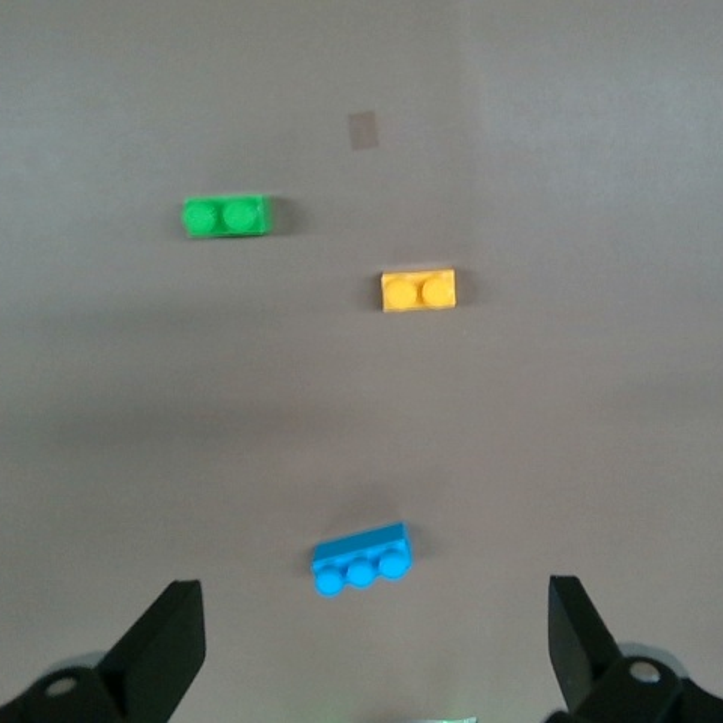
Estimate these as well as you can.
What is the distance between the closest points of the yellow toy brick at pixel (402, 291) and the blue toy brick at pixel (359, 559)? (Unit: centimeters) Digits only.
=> 22.3
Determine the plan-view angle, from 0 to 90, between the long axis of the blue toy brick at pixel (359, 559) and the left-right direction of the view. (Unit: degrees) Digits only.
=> 16
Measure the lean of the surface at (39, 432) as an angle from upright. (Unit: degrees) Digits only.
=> 90
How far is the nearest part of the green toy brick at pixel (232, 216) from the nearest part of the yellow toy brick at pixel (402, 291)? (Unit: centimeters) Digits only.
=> 10.3
